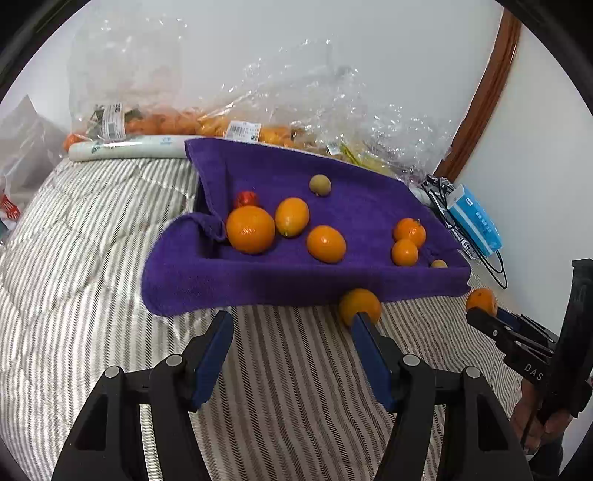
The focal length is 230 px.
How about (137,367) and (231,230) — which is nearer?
(137,367)

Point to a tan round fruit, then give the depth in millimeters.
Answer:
[321,184], 279 millimeters

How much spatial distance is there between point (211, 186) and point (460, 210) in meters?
0.46

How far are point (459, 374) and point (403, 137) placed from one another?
0.45 m

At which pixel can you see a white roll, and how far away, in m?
(130,150), 0.228 m

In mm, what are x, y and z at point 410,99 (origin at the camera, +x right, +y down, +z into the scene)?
(294, -396, 414)

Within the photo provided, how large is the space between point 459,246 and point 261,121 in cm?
37.0

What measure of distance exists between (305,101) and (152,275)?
0.38 m

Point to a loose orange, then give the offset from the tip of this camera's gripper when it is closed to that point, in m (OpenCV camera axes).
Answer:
(358, 304), offset (0.049, 0.000, 0.030)

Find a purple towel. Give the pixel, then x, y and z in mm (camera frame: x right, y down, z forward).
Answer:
[297,281], at (3, 17, 157)

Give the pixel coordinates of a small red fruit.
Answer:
(247,198)

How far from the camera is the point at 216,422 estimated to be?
0.337 feet

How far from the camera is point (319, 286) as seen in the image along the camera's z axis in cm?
16.5

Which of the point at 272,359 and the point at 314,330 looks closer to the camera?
the point at 272,359

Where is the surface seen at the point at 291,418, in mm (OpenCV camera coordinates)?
(-1, 102, 118)

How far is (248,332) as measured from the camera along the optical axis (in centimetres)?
15.0

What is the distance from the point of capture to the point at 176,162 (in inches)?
10.34

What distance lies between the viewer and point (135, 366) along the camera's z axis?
10.6cm

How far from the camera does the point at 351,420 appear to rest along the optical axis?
124 mm

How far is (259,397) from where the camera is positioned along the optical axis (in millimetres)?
122

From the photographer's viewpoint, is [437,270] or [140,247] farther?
[437,270]

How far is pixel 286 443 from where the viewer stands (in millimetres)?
105
